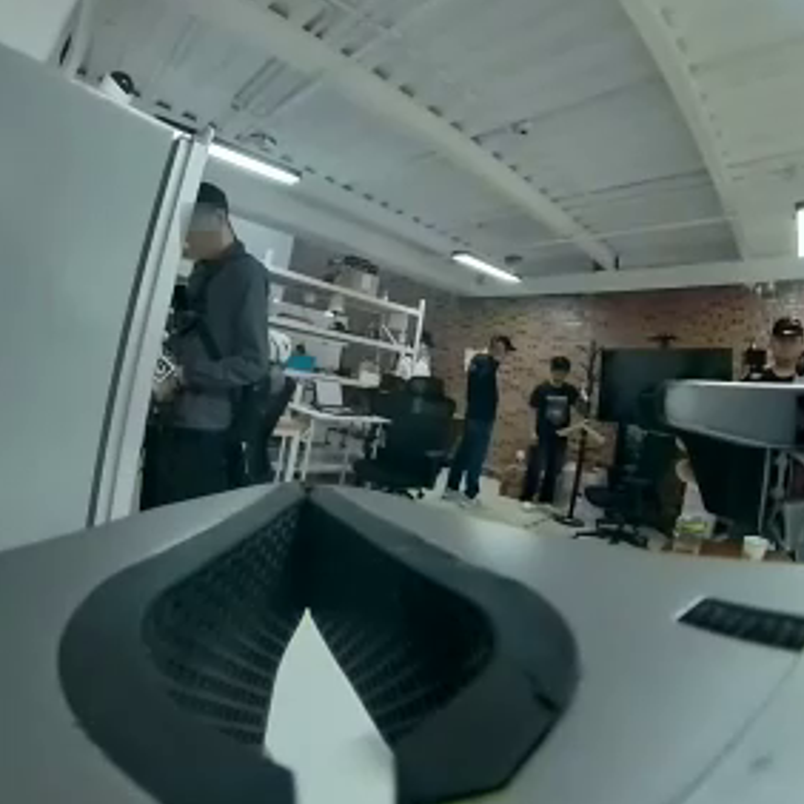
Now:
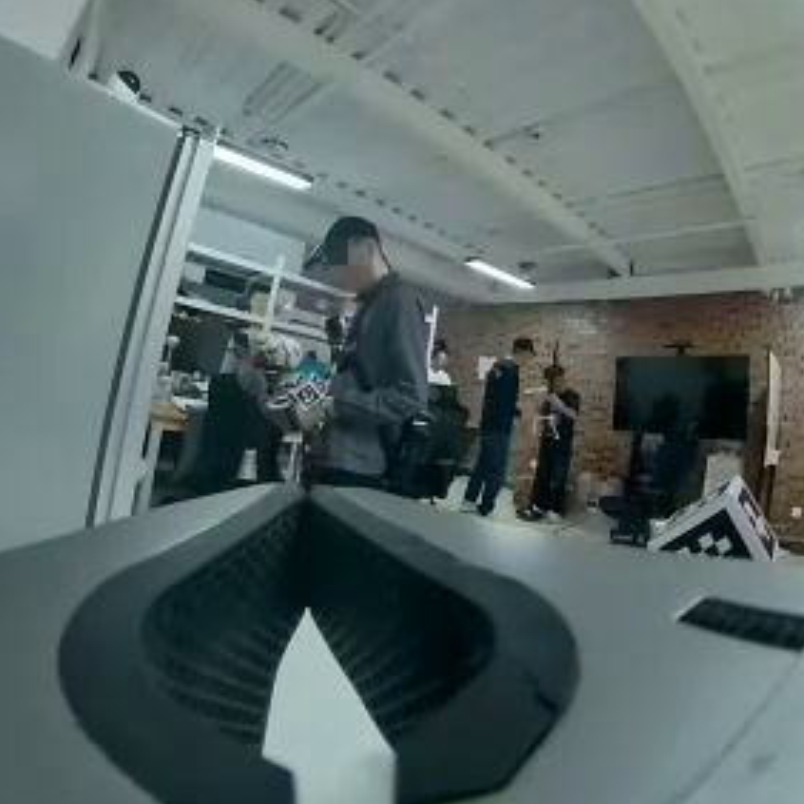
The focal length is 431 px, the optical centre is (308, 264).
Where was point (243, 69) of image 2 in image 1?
[232, 64]
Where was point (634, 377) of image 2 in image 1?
[618, 369]
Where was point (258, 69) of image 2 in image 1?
[247, 65]
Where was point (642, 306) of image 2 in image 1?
[626, 299]
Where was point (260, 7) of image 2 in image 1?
[250, 2]
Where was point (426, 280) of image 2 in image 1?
[413, 274]
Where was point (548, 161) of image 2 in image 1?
[535, 156]
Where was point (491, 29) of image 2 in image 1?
[479, 27]
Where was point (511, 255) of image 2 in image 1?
[498, 248]
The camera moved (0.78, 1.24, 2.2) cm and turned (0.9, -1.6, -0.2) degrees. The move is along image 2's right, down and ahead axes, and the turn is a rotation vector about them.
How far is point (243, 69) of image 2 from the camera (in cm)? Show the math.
Same point in image 1: (232, 64)
Lens distortion: too large to triangulate
Depth ≈ 273.4 cm
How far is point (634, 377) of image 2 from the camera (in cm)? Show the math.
Same point in image 1: (618, 369)
Lens distortion: too large to triangulate
Depth ≈ 344.0 cm
